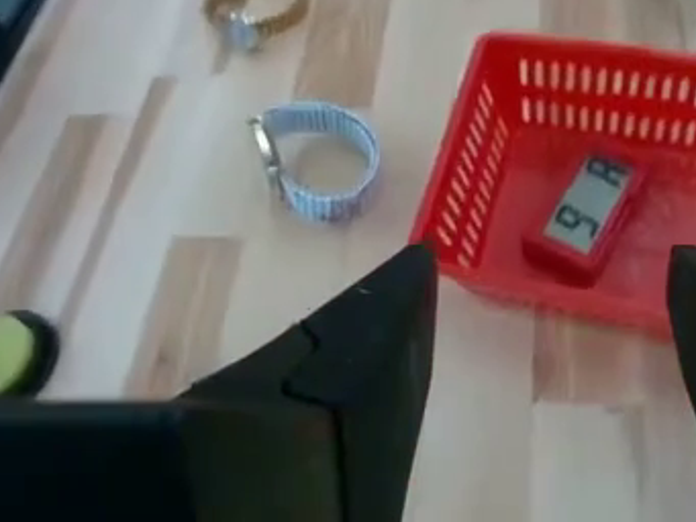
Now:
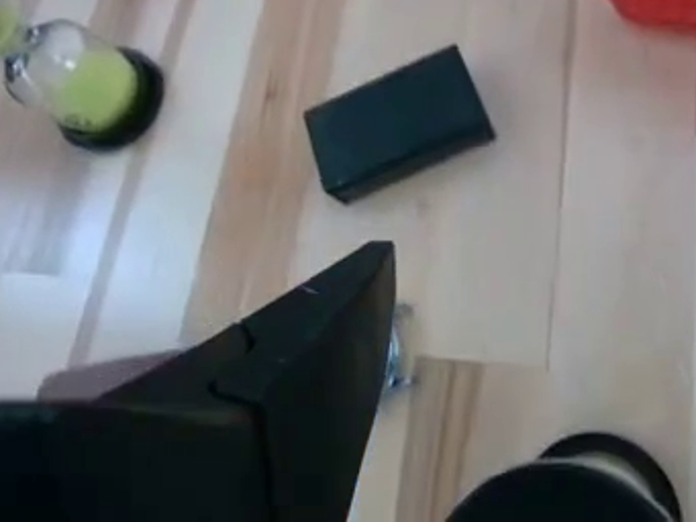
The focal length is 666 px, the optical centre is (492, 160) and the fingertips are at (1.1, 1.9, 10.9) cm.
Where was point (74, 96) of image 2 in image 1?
out of view
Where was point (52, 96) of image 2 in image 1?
out of view
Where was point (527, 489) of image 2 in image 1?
out of view
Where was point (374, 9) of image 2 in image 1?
[261, 278]
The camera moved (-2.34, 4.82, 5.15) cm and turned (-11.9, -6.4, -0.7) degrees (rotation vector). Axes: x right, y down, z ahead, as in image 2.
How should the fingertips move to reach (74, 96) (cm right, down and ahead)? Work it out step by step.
Same point in image 1: out of view, so can't triangulate
Depth ≈ 25.0 cm
Right of the camera ≈ -15.9 cm
Down from the camera ≈ -2.4 cm
From the fingertips = (right, down, depth) − fingertips = (-15.9, -2.4, 25.0) − (1.1, 1.9, 10.9) = (-17.0, -4.3, 14.1) cm
Between the fingers? no
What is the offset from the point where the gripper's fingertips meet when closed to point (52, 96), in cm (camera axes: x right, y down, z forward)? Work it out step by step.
Same point in image 1: out of view, so can't triangulate
Depth ≈ 24.5 cm
Right of the camera ≈ -16.4 cm
Down from the camera ≈ -2.4 cm
From the fingertips = (right, down, depth) − fingertips = (-16.4, -2.4, 24.5) − (1.1, 1.9, 10.9) = (-17.5, -4.3, 13.6) cm
Between the fingers? no
